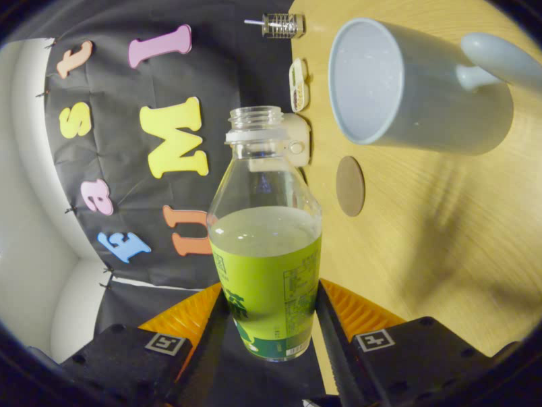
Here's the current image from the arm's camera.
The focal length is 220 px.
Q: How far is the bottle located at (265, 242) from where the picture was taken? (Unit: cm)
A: 9.2 centimeters
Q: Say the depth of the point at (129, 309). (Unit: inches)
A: 36.4 inches
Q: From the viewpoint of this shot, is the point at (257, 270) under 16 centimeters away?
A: yes
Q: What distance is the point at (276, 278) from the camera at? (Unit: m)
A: 0.096 meters
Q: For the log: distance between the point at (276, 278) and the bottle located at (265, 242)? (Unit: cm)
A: 2.2 centimeters
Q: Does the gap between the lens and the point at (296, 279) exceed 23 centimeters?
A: no
